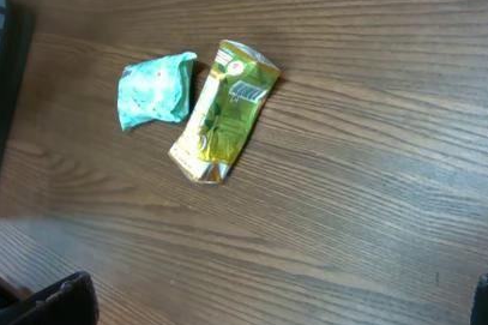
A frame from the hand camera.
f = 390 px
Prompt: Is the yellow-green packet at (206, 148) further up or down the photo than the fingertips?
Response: Up.

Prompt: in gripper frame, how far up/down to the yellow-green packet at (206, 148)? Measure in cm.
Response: Down 7.7 cm.

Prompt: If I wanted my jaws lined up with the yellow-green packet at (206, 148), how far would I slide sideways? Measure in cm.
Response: Left 7.2 cm.

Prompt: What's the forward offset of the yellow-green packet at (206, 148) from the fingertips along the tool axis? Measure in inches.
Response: 10.3 in.

